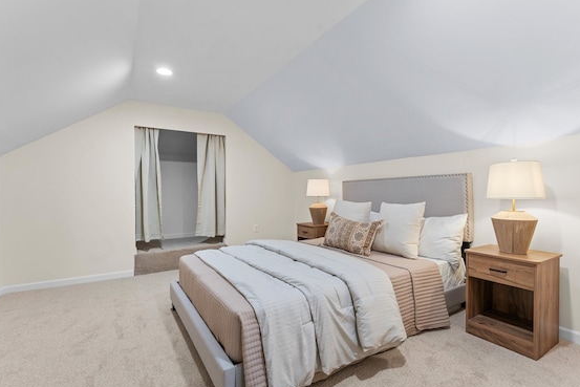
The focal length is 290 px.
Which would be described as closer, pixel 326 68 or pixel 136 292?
pixel 326 68

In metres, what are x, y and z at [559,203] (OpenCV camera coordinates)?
(2.07, 0.08, 2.10)

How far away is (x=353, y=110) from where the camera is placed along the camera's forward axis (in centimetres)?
313

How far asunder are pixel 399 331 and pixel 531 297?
1.32m

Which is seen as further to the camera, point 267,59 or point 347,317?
point 267,59

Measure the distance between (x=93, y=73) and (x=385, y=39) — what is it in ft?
8.17

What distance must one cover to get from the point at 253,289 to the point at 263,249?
1150mm

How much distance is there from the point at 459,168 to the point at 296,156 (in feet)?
8.46

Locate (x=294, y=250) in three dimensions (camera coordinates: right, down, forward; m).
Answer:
(0.05, 0.52, 2.66)

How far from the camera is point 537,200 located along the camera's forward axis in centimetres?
223

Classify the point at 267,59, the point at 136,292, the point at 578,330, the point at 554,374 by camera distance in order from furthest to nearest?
the point at 136,292 → the point at 267,59 → the point at 578,330 → the point at 554,374

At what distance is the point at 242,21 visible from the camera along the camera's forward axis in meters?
2.25

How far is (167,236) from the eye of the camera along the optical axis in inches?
217

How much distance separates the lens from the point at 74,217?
3.74m

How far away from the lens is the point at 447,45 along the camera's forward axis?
1.99m

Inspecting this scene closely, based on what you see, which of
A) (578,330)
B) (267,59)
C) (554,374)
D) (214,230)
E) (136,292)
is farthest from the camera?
(214,230)

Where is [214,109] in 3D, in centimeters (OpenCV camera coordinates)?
(-113, -127, 452)

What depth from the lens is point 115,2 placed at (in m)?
1.87

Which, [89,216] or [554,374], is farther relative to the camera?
[89,216]

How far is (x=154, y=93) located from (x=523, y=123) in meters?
3.97

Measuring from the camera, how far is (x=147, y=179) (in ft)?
13.9

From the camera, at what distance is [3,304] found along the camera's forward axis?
3.06 meters

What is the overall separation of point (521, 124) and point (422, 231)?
1210mm
